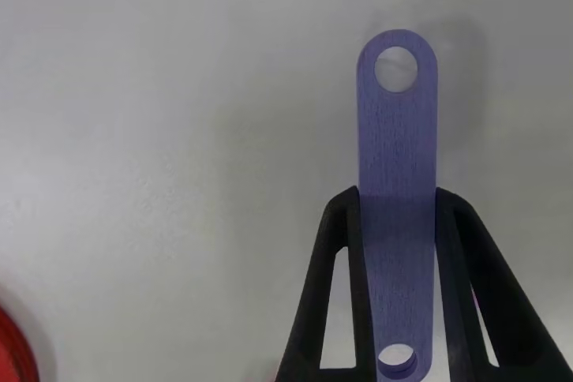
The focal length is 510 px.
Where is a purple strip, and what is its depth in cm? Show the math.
Position in the image: (396, 114)
Opposite edges: (361, 209), (434, 209)
Apparent size = 434 - 361 = 73 px
Real size ≈ 1.7 cm
Distance = focal length · real size / apparent size = 510 · 1.7 / 73 = 11.9 cm
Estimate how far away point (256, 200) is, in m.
0.142
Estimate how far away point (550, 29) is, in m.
0.129
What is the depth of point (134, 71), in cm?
13.3
